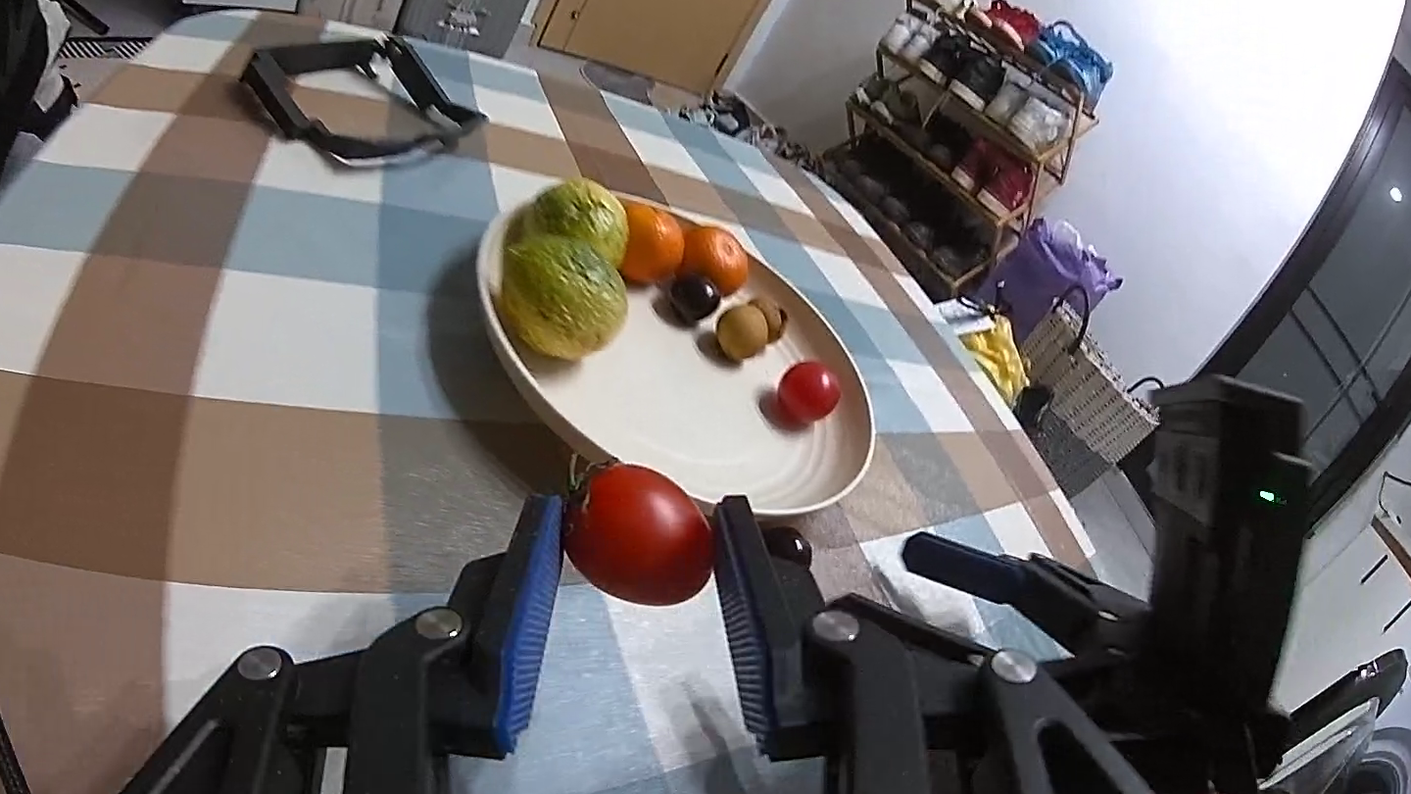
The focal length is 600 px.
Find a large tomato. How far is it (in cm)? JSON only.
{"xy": [640, 547], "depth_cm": 11.8}
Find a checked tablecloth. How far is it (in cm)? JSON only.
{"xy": [163, 348], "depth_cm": 18.5}
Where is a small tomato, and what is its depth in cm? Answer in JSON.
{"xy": [807, 393], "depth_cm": 32.0}
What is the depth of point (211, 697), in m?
0.054
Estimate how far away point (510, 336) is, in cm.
26.7
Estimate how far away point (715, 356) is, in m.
0.343
